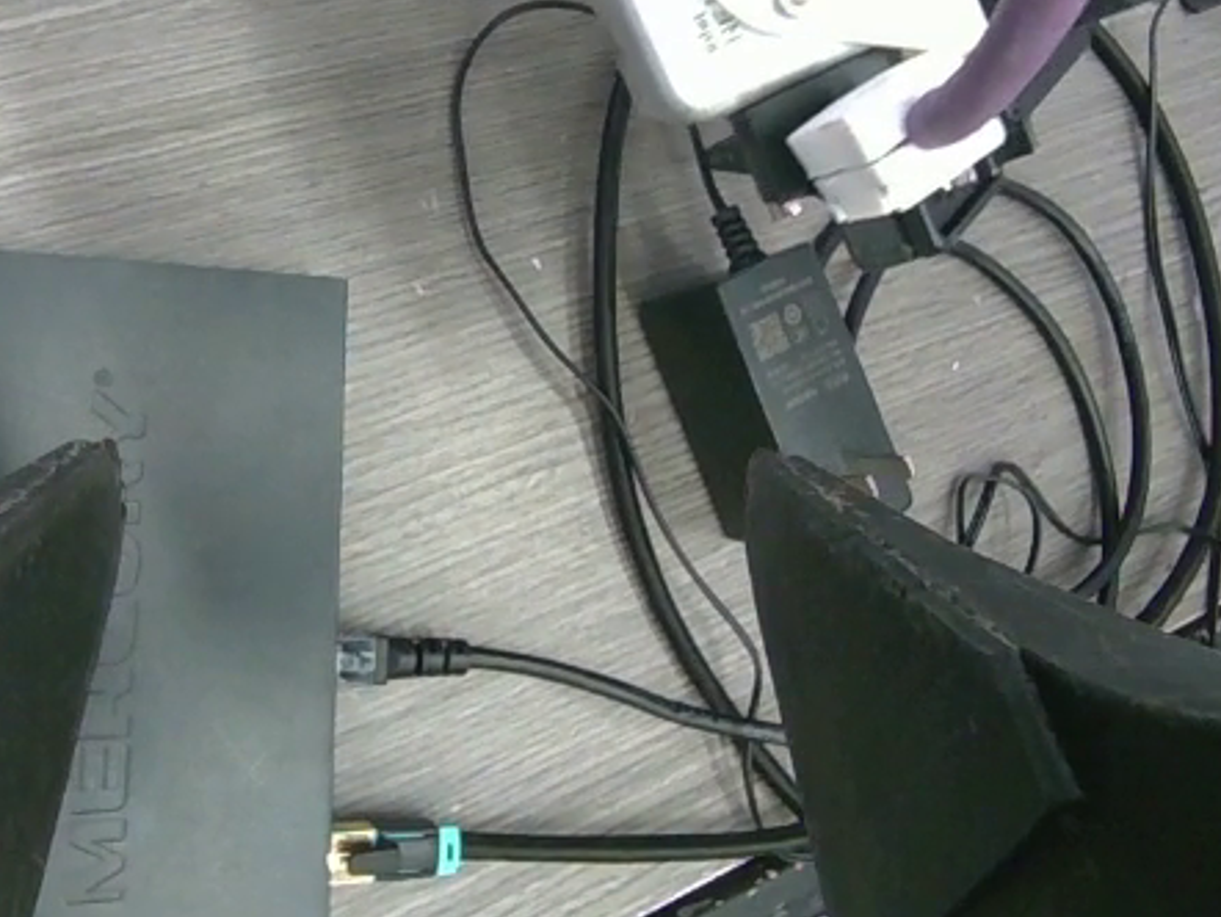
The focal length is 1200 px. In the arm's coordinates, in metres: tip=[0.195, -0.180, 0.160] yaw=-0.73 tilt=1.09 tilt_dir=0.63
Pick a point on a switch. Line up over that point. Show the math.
Switch: at (233, 487)
Where the gripper would land: (232, 501)
Gap right in the image ≈ 0.000 m
Gap up in the image ≈ 0.003 m
Image right, in the arm's axes = (cos(yaw), sin(yaw)) = (cos(-0.73), sin(-0.73)) = (0.745, -0.667)
Image up, in the arm's axes = (-sin(yaw), cos(yaw)) = (0.667, 0.745)
Move = gap right × image right + gap up × image up = 0.000 × (0.745, -0.667) + 0.003 × (0.667, 0.745) = (0.002, 0.002) m
Target = tip + move = (0.195, -0.180) + (0.002, 0.002) = (0.197, -0.178) m
Distance to move = √(0.002² + 0.002²) = 0.003 m
Lined up before the move (within 0.02 m)? 0.003 < 0.02, so yes
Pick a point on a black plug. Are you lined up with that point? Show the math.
Black plug: at (396, 658)
Where the gripper would land: (232, 501)
Gap right in the image ≈ 0.041 m
Gap up in the image ≈ -0.036 m
Image right, in the arm's axes = (cos(yaw), sin(yaw)) = (cos(-0.73), sin(-0.73)) = (0.745, -0.667)
Image up, in the arm's axes = (-sin(yaw), cos(yaw)) = (0.667, 0.745)
Move = gap right × image right + gap up × image up = 0.041 × (0.745, -0.667) + (-0.036) × (0.667, 0.745) = (0.007, -0.054) m
Target = tip + move = (0.195, -0.180) + (0.007, -0.054) = (0.202, -0.234) m
Distance to move = √(0.007² + (-0.054)²) = 0.054 m
Lined up (within 0.02 m)? 0.054 ≥ 0.02, so no
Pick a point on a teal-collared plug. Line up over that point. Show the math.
Teal-collared plug: at (385, 852)
Where the gripper would land: (232, 501)
Gap right in the image ≈ 0.041 m
Gap up in the image ≈ -0.080 m
Image right, in the arm's axes = (cos(yaw), sin(yaw)) = (cos(-0.73), sin(-0.73)) = (0.745, -0.667)
Image up, in the arm's axes = (-sin(yaw), cos(yaw)) = (0.667, 0.745)
Move = gap right × image right + gap up × image up = 0.041 × (0.745, -0.667) + (-0.080) × (0.667, 0.745) = (-0.023, -0.087) m
Target = tip + move = (0.195, -0.180) + (-0.023, -0.087) = (0.172, -0.267) m
Distance to move = √((-0.023)² + (-0.087)²) = 0.090 m
Lined up before the move (within 0.02 m)? 0.090 ≥ 0.02, so no
